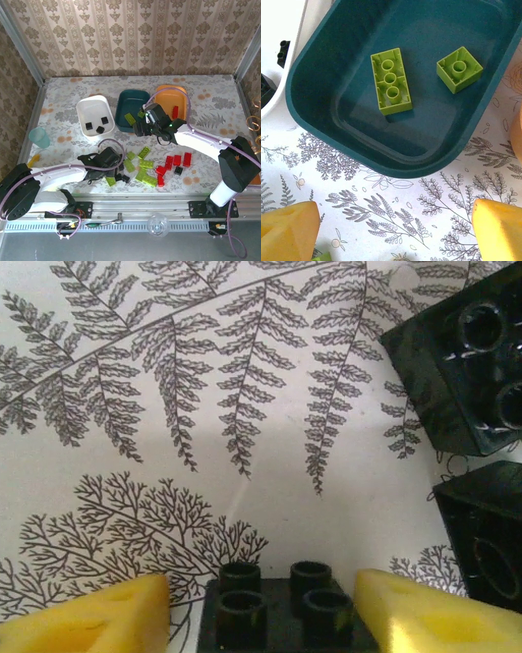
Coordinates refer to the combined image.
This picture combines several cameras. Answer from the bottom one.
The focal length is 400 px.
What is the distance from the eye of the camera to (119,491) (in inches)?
3.64

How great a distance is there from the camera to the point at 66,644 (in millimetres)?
73

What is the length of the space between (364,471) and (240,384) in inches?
1.42

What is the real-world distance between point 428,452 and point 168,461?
6.3cm

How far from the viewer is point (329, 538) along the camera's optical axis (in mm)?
97

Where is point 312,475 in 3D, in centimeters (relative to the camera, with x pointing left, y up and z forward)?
(-1.2, -0.4, 9.6)

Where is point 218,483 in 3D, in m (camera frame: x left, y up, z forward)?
(0.010, -0.006, 0.094)

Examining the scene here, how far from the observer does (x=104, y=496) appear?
0.303 ft

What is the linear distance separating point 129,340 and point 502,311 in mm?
76

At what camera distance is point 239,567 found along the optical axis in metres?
0.089

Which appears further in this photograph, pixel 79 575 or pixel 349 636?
pixel 79 575

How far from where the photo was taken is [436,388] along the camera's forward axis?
0.267ft

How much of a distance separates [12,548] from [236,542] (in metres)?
0.053

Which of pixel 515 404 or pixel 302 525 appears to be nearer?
pixel 515 404

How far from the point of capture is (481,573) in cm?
9.1

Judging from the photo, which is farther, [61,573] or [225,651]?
[61,573]

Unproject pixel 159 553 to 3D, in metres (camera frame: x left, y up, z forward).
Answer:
(0.024, -0.023, 0.095)

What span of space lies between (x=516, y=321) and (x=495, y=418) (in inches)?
0.77

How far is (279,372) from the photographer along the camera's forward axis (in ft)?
0.305

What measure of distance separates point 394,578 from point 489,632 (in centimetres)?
2.1

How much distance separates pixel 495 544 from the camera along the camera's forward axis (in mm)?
79
